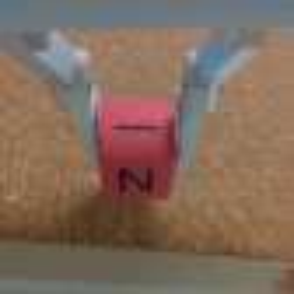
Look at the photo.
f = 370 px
### Depth reading at the pink block? Use centimetres.
18.9 centimetres

### How wide is the pink block, for grasping purposes? Use centimetres.
3.8 centimetres

